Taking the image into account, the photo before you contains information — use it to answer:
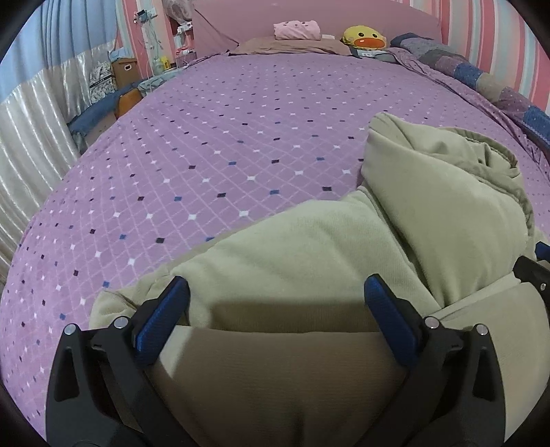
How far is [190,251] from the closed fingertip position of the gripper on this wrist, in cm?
6.3

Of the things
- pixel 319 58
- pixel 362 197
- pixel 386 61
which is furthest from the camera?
pixel 386 61

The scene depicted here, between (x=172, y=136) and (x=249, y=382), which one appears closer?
(x=249, y=382)

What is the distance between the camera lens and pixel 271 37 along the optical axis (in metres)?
0.982

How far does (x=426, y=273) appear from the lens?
98 mm

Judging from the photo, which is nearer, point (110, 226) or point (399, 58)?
point (110, 226)

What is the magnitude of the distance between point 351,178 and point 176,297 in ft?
0.602

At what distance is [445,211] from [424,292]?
0.170 ft

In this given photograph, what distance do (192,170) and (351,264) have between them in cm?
20.1

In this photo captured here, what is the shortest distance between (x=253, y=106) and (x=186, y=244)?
0.284m

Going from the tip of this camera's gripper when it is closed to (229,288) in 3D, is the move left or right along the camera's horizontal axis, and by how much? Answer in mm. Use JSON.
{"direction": "left", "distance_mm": 22}

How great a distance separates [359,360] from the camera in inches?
2.45

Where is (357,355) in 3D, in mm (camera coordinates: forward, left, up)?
(64, -32, -52)

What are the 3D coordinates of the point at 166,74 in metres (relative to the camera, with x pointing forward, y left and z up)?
(1.099, 0.770, 1.033)

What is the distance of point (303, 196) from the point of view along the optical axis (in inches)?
7.37

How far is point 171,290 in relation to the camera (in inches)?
3.45

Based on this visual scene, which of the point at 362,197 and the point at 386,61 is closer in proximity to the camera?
the point at 362,197

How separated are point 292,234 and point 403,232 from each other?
7.0 cm

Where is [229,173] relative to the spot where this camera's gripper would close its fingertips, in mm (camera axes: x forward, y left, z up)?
(86, 47, 83)

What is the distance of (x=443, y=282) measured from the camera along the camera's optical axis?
0.090 metres

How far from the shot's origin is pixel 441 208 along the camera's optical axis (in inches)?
3.99

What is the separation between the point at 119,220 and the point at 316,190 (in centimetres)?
20.8

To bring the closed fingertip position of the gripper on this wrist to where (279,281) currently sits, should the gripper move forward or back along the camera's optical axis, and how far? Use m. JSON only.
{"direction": "back", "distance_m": 0.032}

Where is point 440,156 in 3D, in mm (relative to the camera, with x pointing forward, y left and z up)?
(123, -130, 49)

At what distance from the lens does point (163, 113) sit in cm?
38.4

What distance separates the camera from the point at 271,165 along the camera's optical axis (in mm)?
219

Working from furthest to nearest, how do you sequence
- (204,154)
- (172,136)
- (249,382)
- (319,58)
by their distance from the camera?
(319,58)
(172,136)
(204,154)
(249,382)
